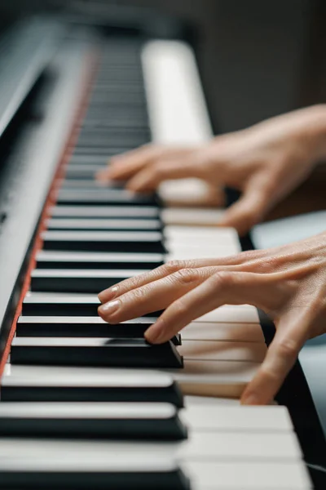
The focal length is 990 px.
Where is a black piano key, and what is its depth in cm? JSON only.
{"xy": [94, 352], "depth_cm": 54.2}
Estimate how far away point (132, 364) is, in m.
0.54
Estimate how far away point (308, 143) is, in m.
0.81
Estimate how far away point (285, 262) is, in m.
0.58
